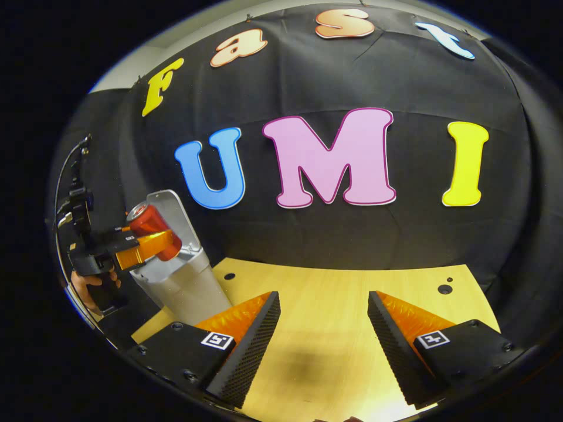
Q: Depth to the bin at (183, 284), please.
a: 0.384m
b: 0.240m
A: a
Q: How far is the wooden table at (338, 293) away from the bin at (183, 284)?
a: 0.125m
b: 0.470m
c: 0.243m
d: 0.065m
A: b
Q: Estimate the distance that separates pixel (325, 180) and pixel (181, 328).
a: 0.512m
b: 0.255m
A: a
